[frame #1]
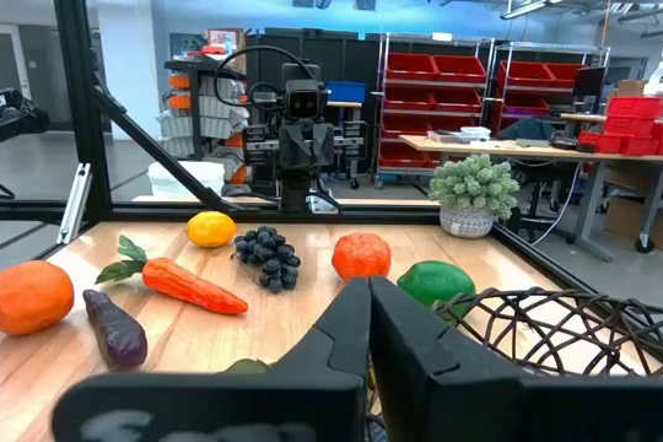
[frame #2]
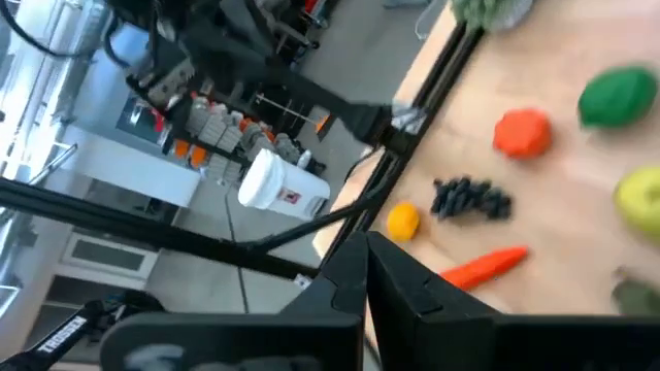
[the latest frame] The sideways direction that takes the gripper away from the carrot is left.
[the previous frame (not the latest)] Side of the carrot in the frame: left.
